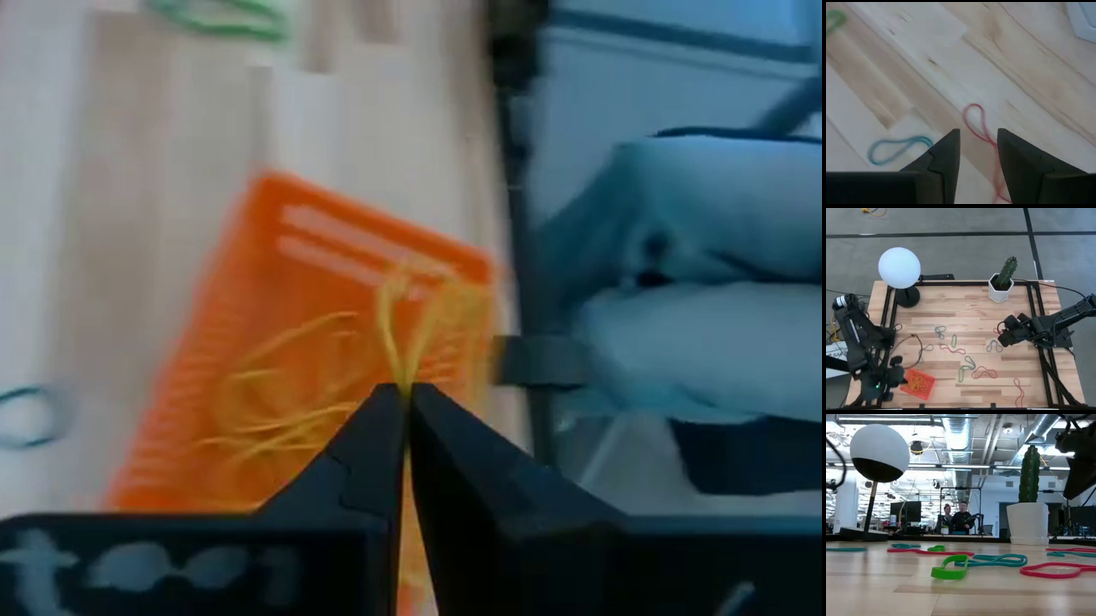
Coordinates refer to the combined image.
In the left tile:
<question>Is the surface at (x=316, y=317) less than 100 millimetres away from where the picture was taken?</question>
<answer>no</answer>
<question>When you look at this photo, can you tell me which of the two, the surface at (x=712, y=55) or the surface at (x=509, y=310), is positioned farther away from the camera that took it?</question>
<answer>the surface at (x=712, y=55)</answer>
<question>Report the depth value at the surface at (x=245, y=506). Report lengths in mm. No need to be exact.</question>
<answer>234 millimetres</answer>
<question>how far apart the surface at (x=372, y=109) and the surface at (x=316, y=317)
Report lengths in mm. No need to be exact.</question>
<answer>132 millimetres</answer>
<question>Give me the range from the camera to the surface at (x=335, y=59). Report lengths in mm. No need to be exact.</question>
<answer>323 millimetres</answer>
